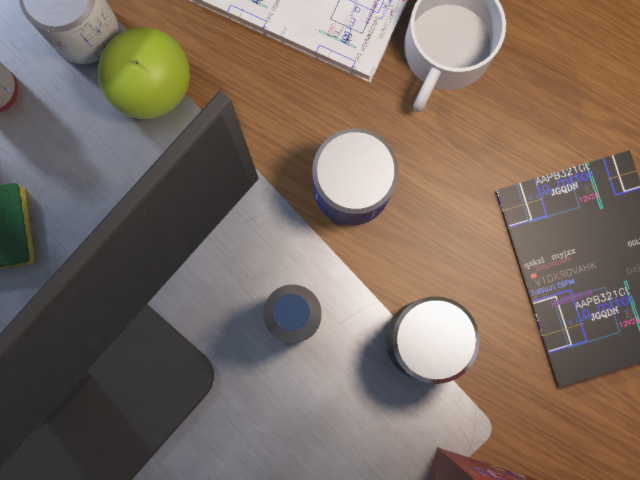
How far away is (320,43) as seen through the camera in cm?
108.6

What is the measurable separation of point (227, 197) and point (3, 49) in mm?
354

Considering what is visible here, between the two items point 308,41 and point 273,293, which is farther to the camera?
point 308,41

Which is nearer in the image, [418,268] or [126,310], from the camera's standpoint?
[126,310]

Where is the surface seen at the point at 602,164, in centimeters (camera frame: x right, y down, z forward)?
(26.6, -7.1, 109.0)

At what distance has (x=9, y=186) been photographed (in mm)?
1071

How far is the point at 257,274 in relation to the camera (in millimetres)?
1091

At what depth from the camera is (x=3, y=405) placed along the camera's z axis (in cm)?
74.5

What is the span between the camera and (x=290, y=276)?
3.580ft

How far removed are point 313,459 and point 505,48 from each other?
431mm

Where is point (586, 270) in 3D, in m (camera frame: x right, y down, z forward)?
(0.249, 0.029, 1.081)

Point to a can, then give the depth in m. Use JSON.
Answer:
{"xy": [432, 340], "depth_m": 0.977}

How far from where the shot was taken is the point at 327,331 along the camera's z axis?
3.566ft

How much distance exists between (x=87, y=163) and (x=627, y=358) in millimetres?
539

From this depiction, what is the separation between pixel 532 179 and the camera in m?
1.088

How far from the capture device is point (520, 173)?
1.101 m

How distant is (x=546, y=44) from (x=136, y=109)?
39.5cm

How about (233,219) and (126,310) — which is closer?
(126,310)
